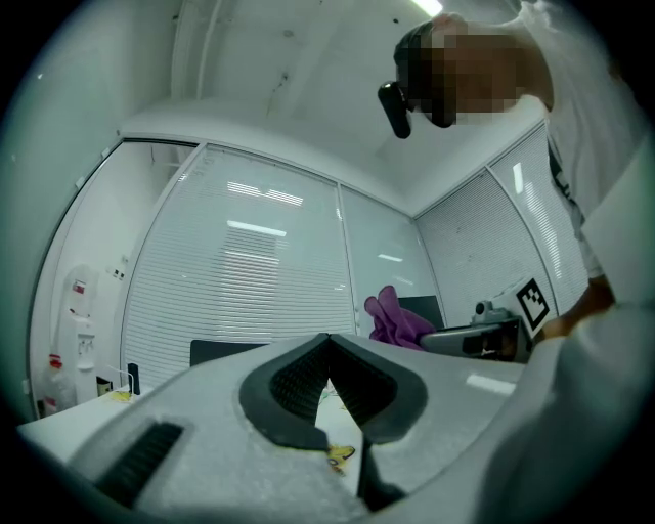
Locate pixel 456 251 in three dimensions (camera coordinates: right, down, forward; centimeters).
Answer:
(147.5, -9.9, 146.7)

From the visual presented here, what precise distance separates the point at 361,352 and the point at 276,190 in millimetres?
1225

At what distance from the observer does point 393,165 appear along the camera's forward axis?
2385mm

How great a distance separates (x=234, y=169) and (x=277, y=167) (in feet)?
1.209

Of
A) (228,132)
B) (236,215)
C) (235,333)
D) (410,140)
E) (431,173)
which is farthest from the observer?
(410,140)

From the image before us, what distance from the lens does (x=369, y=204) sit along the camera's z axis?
161.1cm

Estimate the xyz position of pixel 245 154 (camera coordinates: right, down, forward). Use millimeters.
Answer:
(-706, -902, 1067)

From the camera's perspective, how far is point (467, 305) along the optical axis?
127.0cm

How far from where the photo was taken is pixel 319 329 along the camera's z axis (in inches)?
32.00

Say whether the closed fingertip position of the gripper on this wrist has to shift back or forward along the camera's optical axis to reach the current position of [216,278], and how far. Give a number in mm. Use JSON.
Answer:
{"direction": "forward", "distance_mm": 559}

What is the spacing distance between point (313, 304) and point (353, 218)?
86.6cm

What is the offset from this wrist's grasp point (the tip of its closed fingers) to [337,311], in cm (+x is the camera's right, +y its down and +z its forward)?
(4.7, 26.2, 79.9)

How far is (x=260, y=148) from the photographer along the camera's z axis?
1.147 m

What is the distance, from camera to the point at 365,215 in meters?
1.481

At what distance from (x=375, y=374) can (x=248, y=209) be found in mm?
1074

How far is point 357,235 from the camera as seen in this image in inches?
50.78

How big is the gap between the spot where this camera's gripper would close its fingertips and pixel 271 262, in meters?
0.804

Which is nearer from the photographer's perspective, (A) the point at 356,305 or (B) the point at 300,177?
(A) the point at 356,305

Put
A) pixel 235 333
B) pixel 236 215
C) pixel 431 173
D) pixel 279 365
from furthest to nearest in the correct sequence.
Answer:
pixel 431 173 → pixel 236 215 → pixel 235 333 → pixel 279 365

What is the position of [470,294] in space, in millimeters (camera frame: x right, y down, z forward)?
(1495, 363, 1265)

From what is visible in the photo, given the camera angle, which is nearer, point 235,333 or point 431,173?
point 235,333

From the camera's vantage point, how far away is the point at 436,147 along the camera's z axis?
65.47 inches

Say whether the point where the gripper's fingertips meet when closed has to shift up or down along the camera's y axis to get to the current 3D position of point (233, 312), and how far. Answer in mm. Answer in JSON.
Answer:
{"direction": "down", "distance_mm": 199}

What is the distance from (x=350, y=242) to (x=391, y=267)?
18.39 inches

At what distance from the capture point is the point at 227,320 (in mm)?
619

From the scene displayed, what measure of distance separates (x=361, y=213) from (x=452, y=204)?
122.6 cm

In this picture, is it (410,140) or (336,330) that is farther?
(410,140)
